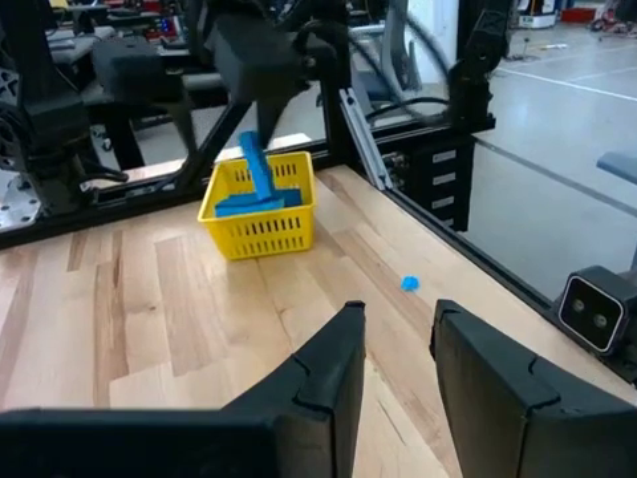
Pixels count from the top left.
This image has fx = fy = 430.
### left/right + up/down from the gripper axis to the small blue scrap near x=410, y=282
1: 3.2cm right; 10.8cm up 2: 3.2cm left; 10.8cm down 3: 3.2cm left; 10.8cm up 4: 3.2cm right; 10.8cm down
4

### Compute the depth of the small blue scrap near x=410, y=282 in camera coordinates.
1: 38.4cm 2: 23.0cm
1

